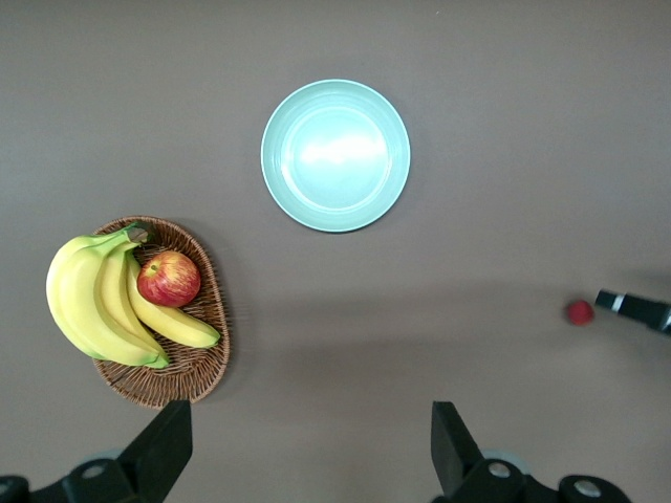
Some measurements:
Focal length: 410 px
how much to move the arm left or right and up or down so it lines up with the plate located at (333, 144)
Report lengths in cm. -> 0.3 cm to the right, 18.0 cm up
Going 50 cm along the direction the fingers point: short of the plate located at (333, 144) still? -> no
